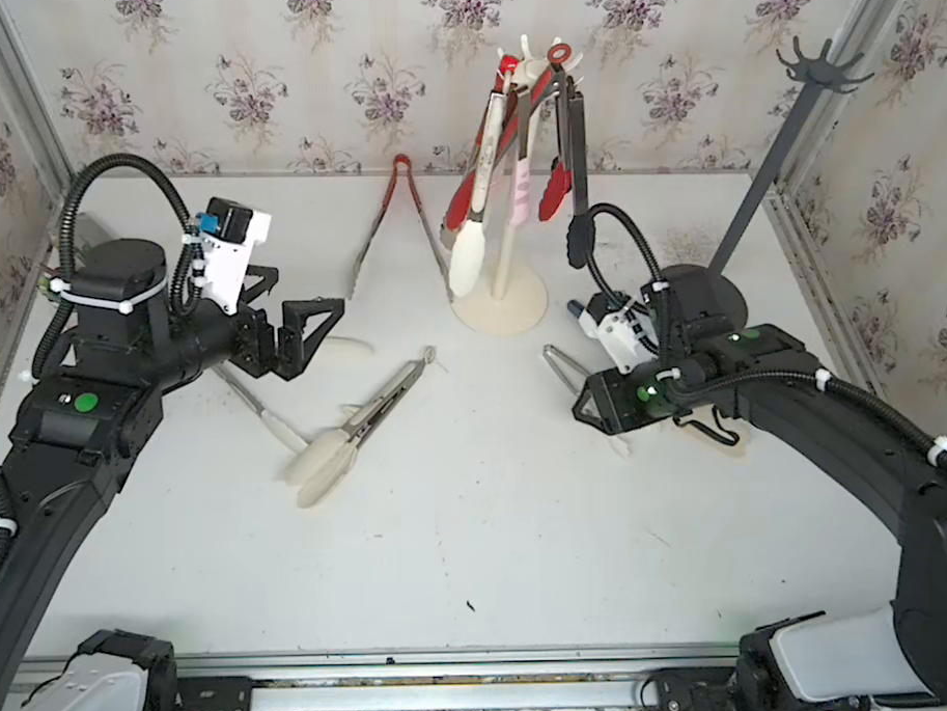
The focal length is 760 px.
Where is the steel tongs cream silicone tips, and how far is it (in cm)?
(322, 464), 88.1 cm
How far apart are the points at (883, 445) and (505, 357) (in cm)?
54.8
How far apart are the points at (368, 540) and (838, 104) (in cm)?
93.0
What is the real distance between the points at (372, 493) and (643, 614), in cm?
32.5
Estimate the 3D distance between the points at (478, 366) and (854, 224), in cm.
60.4
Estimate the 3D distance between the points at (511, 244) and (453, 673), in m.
0.493
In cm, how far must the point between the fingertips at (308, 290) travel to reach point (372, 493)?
31.0
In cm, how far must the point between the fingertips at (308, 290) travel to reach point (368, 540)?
32.4
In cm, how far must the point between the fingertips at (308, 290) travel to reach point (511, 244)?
34.2
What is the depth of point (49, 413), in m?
0.519
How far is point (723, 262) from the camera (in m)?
0.997
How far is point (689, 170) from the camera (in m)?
1.276
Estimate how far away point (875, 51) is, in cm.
106.5
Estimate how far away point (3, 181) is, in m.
1.106
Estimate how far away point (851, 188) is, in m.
1.129
